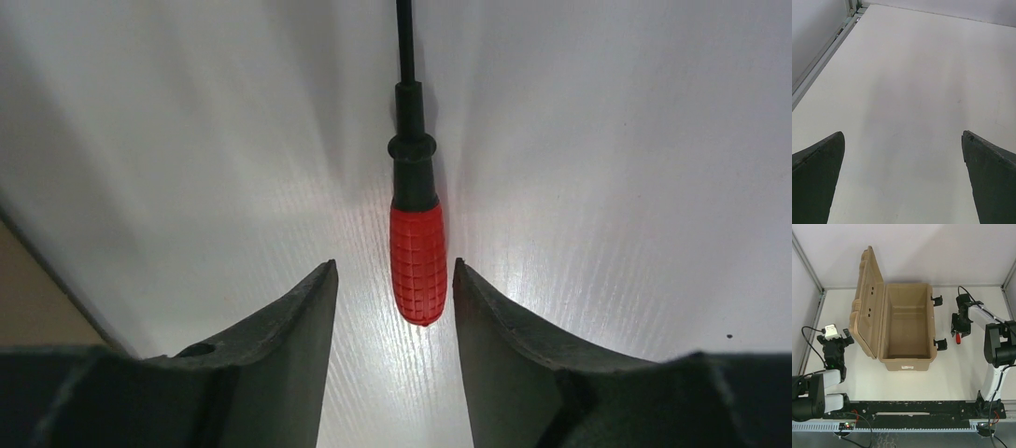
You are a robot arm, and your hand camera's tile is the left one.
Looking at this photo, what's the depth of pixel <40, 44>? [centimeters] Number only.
13.2
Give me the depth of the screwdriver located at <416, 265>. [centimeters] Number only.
15.4
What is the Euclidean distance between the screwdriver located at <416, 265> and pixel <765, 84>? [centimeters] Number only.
12.9
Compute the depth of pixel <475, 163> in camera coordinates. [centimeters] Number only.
15.0
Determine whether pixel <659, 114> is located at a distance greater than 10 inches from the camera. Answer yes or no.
no
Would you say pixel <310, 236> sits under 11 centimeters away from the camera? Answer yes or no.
no
